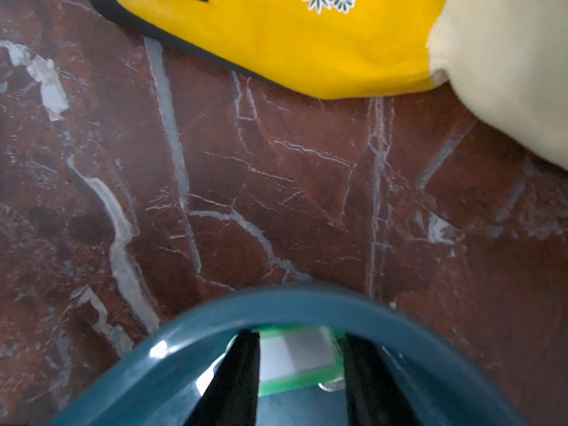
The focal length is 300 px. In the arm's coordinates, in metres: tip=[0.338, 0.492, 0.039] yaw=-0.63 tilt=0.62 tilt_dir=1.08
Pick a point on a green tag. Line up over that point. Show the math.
Green tag: pixel (298, 357)
Where the gripper would land: (308, 316)
Error right in the image ≈ -0.003 m
Error up in the image ≈ -0.012 m
Image right, in the arm's axes = (cos(yaw), sin(yaw)) = (cos(-0.63), sin(-0.63)) = (0.808, -0.589)
Image up, in the arm's axes = (-sin(yaw), cos(yaw)) = (0.589, 0.808)
Move = error right · image right + error up · image up = -0.003 · (0.808, -0.589) + (-0.012) · (0.589, 0.808) = (-0.009, -0.008) m
Goal = tip + move = (0.338, 0.492) + (-0.009, -0.008) = (0.329, 0.484) m
Distance to move = √((-0.009)² + (-0.008)²) = 0.012 m
Lined up to begin with (within 0.02 m)? 0.012 < 0.02, so yes
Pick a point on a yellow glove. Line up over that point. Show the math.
Yellow glove: pixel (298, 6)
Where the gripper would land: (308, 316)
Error right in the image ≈ -0.003 m
Error up in the image ≈ 0.109 m
Image right, in the arm's axes = (cos(yaw), sin(yaw)) = (cos(-0.63), sin(-0.63)) = (0.808, -0.589)
Image up, in the arm's axes = (-sin(yaw), cos(yaw)) = (0.589, 0.808)
Move = error right · image right + error up · image up = -0.003 · (0.808, -0.589) + 0.109 · (0.589, 0.808) = (0.062, 0.090) m
Goal = tip + move = (0.338, 0.492) + (0.062, 0.090) = (0.400, 0.582) m
Distance to move = √(0.062² + 0.090²) = 0.109 m
Lined up to begin with (within 0.02 m)? 0.109 ≥ 0.02, so no
